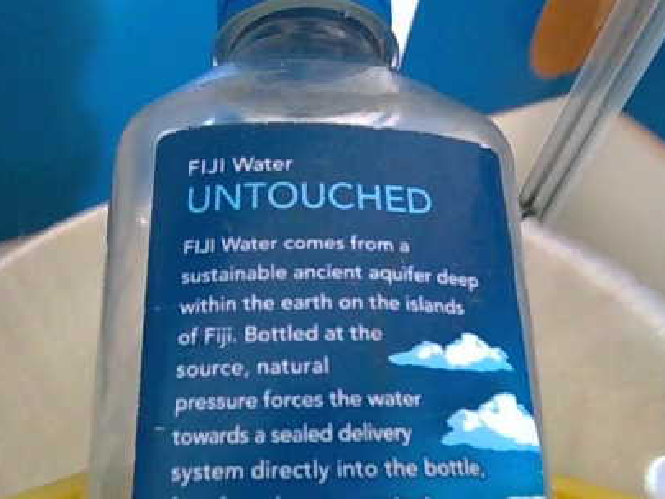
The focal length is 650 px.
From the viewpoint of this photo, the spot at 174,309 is 6.3cm away.
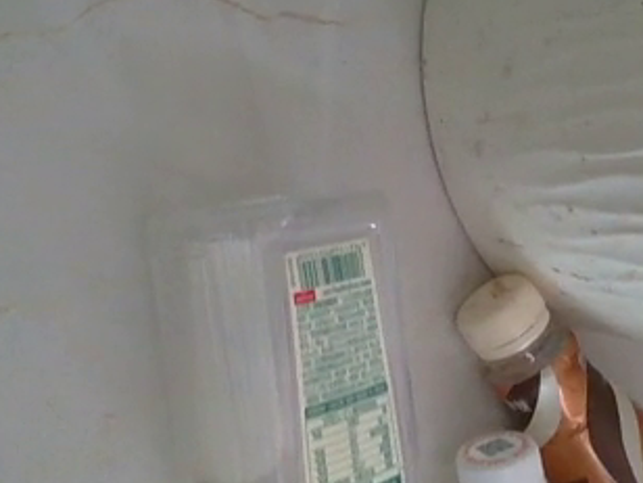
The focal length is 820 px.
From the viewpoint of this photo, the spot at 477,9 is 27.7cm away.
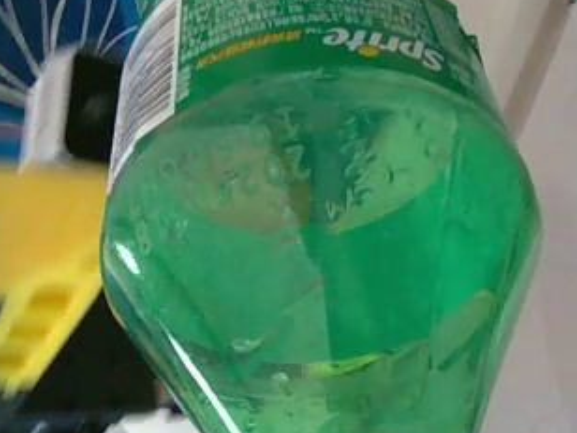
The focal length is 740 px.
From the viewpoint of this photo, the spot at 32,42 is 70.2cm away.
